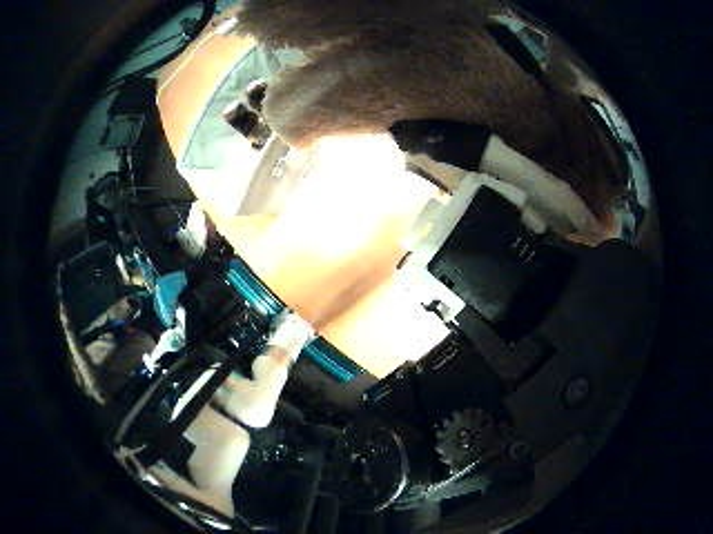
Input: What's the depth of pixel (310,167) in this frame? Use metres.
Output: Approx. 0.348 metres
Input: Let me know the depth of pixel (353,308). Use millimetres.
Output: Approx. 438 millimetres
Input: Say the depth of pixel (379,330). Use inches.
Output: Approx. 17.7 inches
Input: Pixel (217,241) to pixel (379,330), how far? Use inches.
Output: Approx. 45.0 inches
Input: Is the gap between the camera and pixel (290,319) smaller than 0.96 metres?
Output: Yes
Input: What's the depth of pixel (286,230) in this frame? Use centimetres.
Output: Approx. 39.8 centimetres
